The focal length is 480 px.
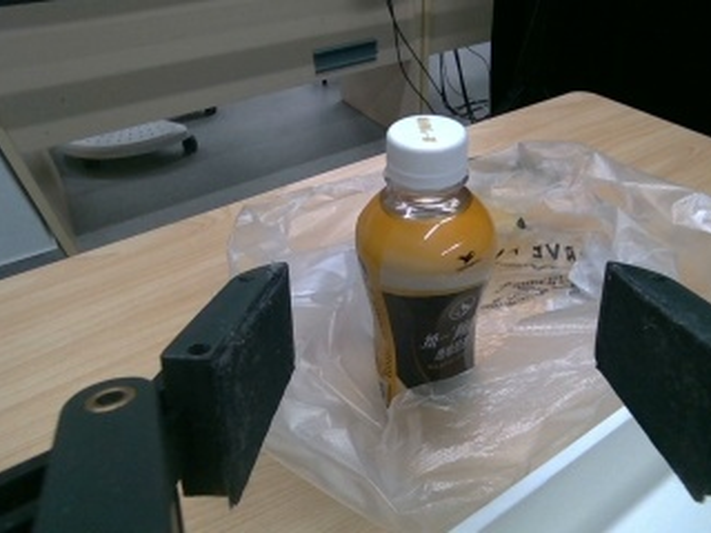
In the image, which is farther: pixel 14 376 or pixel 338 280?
pixel 14 376

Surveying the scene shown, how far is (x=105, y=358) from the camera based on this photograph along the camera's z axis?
12.74 inches

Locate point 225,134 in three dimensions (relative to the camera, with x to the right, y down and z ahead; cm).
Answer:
(-50.5, -52.0, 194.5)

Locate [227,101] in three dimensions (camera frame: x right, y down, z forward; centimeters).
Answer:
(-35.1, -46.0, 137.4)

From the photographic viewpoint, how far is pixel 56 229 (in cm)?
132.9

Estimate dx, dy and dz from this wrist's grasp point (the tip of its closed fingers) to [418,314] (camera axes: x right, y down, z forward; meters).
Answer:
(0.007, 0.012, 0.083)

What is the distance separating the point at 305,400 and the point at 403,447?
0.139 ft

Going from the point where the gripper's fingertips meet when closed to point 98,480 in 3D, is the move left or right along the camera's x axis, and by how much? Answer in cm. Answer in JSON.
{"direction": "left", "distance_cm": 4.6}

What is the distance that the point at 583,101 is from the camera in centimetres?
58.6

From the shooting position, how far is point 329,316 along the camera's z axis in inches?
8.79

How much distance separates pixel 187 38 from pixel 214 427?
4.484ft

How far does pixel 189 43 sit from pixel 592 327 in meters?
1.319

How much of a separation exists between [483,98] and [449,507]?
1.968 metres

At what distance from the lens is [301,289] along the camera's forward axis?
9.29 inches

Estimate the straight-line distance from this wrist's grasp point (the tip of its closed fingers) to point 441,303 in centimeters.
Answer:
8.0

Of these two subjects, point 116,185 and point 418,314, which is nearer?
point 418,314

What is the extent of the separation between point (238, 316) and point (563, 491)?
15.4 cm

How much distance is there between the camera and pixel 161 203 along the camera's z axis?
1595 millimetres

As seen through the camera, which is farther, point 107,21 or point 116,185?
point 116,185

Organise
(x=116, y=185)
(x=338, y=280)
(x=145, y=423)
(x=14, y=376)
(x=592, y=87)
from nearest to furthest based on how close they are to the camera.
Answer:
(x=145, y=423)
(x=338, y=280)
(x=14, y=376)
(x=592, y=87)
(x=116, y=185)

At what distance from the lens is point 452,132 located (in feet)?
0.559

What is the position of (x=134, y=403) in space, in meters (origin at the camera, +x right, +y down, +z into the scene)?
(-0.028, 0.018, 0.065)

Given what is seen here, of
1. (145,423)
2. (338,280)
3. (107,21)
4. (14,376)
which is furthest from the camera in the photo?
(107,21)

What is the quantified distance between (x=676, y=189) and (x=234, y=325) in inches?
12.40

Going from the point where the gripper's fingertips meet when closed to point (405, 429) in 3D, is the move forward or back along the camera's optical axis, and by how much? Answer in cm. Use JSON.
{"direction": "forward", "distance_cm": 6.7}

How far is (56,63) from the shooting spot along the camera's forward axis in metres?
1.144

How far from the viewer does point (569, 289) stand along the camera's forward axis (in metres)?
0.316
